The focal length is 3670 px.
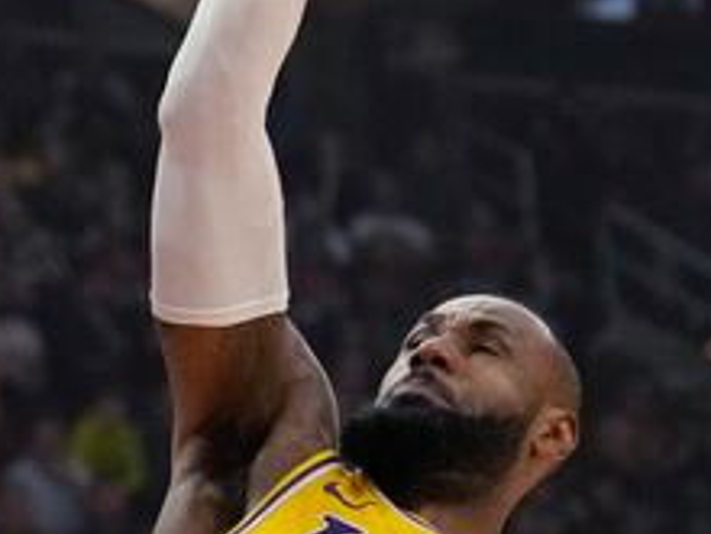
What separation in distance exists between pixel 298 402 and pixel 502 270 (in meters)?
10.8

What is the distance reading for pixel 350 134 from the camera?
1574 cm

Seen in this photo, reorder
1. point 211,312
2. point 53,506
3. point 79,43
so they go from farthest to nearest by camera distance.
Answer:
point 79,43 > point 53,506 > point 211,312

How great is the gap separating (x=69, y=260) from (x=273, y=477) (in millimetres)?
9515

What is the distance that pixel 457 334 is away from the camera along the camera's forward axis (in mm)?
4556

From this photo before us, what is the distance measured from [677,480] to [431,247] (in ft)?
5.22

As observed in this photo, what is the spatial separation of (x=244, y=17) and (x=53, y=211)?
9.93 m

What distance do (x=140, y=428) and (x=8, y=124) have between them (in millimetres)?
2022

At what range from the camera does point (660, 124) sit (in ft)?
55.3

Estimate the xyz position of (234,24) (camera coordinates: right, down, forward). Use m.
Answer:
(-0.14, -0.28, 4.25)

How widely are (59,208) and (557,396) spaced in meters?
9.66

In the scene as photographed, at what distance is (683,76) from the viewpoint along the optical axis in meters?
17.2

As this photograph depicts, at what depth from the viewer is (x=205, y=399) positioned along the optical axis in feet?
14.6

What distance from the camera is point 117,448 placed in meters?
12.7

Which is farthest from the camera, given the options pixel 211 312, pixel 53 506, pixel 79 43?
pixel 79 43

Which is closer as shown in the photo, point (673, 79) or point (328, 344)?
point (328, 344)

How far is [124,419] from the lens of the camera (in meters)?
12.9

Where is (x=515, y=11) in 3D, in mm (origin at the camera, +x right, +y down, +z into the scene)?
(758, -1211, 17371)

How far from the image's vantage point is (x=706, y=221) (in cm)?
1628

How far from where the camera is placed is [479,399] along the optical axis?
14.9ft

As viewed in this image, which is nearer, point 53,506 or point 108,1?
point 53,506

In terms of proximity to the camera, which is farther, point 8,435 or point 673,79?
point 673,79

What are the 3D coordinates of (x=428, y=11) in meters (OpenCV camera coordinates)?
(0.34, -1.20, 17.15)
